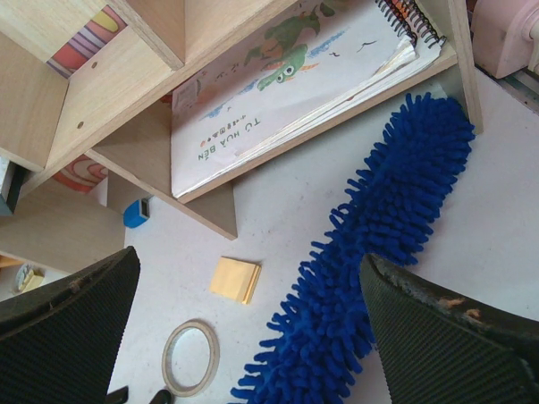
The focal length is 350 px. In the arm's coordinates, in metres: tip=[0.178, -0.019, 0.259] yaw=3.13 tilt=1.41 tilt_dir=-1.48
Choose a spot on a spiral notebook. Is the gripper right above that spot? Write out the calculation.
Spiral notebook: at (316, 62)
Where the gripper would land: (398, 346)
Error right in the image ~ 0.001 m
Error up in the image ~ 0.250 m
Image right, in the arm's axes = (cos(yaw), sin(yaw)) = (cos(3.13), sin(3.13)) = (-1.000, 0.012)
Image up, in the arm's axes = (-sin(yaw), cos(yaw)) = (-0.012, -1.000)
Move = error right * image right + error up * image up = 0.001 * (-1.000, 0.012) + 0.250 * (-0.012, -1.000) = (-0.004, -0.250) m
Goal = tip + move = (0.178, -0.019) + (-0.004, -0.250) = (0.174, -0.269) m
Length of the move = sqrt((-0.004)**2 + (-0.250)**2) = 0.250 m
Lined up (within 0.02 m)? 0.250 >= 0.02, so no
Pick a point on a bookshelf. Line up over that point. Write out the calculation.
Bookshelf: at (104, 113)
Where the gripper would land: (398, 346)
Error right in the image ~ -0.166 m
Error up in the image ~ 0.180 m
Image right, in the arm's axes = (cos(yaw), sin(yaw)) = (cos(3.13), sin(3.13)) = (-1.000, 0.012)
Image up, in the arm's axes = (-sin(yaw), cos(yaw)) = (-0.012, -1.000)
Move = error right * image right + error up * image up = -0.166 * (-1.000, 0.012) + 0.180 * (-0.012, -1.000) = (0.164, -0.182) m
Goal = tip + move = (0.178, -0.019) + (0.164, -0.182) = (0.342, -0.201) m
Length of the move = sqrt(0.164**2 + (-0.182)**2) = 0.245 m
Lined up before the move (within 0.02 m)? 0.245 >= 0.02, so no
